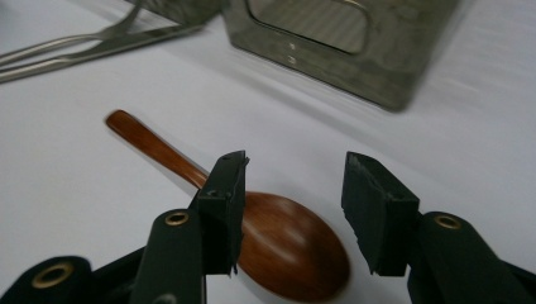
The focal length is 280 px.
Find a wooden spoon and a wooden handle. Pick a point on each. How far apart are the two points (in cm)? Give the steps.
Wooden spoon: at (292, 260), depth ≈ 12.0 cm
Wooden handle: at (121, 123), depth ≈ 18.9 cm
Difference in the image plane ≈ 13.0 cm
Depth difference = 18.9 − 12.0 = 6.9 cm
Total distance = √(difference in the image plane² + depth difference²) = √(13.0² + 6.9²) = 14.7 cm
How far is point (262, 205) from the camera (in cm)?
12.1
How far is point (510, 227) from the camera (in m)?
0.13
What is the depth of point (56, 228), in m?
0.15
